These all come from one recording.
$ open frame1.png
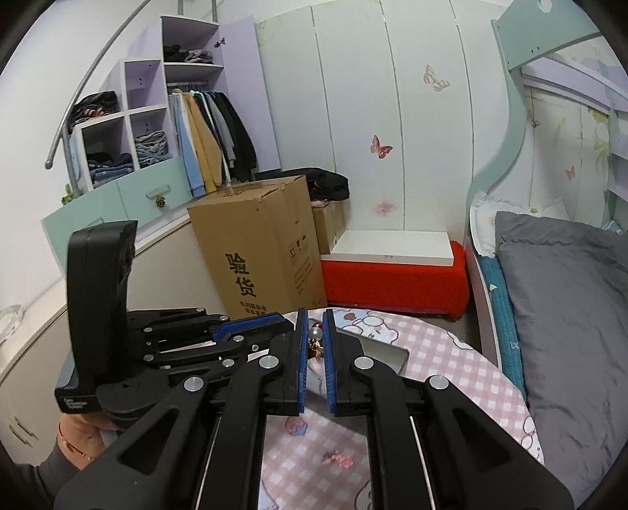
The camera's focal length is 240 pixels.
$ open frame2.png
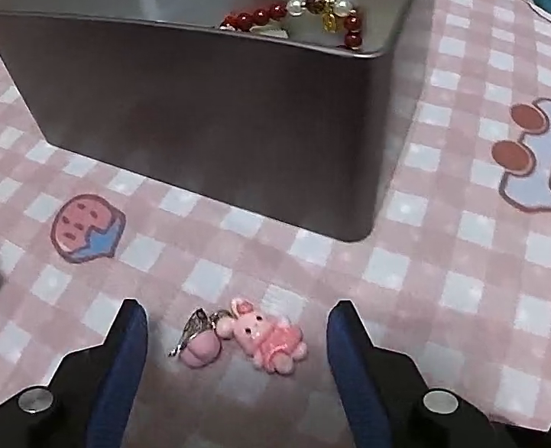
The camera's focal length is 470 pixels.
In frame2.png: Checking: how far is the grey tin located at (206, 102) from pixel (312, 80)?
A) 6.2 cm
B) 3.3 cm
B) 3.3 cm
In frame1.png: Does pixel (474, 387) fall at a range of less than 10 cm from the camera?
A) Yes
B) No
B) No
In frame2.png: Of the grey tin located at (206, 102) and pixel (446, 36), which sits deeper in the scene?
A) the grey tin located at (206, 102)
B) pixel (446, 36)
B) pixel (446, 36)
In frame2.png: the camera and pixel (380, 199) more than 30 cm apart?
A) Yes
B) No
B) No
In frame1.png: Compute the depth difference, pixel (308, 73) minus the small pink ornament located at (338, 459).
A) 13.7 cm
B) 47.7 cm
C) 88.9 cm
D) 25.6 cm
C) 88.9 cm
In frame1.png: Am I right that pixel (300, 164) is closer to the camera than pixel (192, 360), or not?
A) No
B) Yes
A) No
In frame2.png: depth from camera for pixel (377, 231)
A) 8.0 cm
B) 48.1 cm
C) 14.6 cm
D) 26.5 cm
C) 14.6 cm
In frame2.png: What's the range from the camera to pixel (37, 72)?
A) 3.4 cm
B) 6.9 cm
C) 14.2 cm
C) 14.2 cm
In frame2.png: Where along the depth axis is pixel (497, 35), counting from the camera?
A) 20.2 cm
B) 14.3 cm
A) 20.2 cm
